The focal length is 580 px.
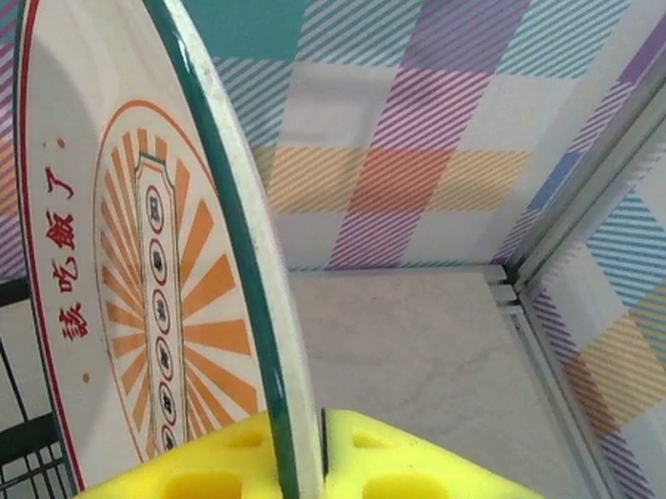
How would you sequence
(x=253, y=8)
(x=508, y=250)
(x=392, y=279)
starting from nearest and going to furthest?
(x=253, y=8) → (x=392, y=279) → (x=508, y=250)

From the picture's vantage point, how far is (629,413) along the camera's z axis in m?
0.62

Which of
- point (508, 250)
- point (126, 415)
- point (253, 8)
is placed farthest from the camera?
point (508, 250)

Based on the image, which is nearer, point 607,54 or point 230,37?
point 230,37

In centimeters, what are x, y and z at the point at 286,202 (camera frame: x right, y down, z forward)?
(-4.6, -4.7, 57.0)

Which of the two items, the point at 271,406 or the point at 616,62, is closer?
the point at 271,406

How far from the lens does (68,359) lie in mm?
221

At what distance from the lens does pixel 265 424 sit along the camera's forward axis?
8.4 cm

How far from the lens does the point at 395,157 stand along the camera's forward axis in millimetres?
554

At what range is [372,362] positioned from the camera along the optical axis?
0.59 m

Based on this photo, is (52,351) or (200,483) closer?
(200,483)

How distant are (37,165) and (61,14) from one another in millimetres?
73

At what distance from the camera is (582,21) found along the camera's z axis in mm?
474

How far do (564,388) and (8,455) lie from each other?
56.9 cm

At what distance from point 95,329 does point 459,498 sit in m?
0.18

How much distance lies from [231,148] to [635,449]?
664 mm

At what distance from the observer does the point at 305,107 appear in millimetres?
482

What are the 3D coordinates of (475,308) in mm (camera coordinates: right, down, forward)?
(159, 66, 666)

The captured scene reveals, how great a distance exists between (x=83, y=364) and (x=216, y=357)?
0.11 m

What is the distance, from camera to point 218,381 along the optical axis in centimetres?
14.0

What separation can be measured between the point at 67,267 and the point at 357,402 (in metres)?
0.39

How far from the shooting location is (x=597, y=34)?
0.49m

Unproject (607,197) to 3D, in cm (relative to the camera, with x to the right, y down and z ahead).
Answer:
(28.4, -5.4, 61.9)
